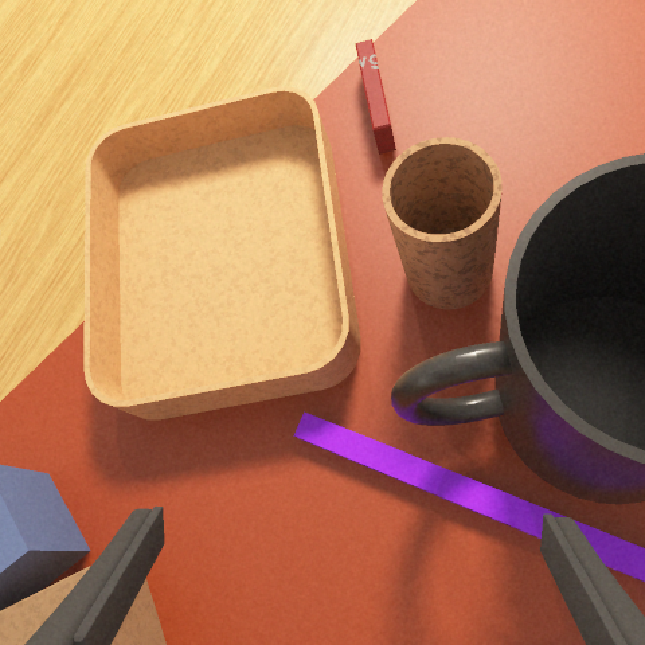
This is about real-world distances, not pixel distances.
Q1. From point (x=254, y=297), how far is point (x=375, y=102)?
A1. Approx. 0.105 m.

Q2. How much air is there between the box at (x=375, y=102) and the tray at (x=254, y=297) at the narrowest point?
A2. Approx. 0.022 m.

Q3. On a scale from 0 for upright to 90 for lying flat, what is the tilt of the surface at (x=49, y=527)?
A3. Approx. 0°.

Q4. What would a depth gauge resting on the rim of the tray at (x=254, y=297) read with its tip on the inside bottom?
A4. Approx. 0.026 m.

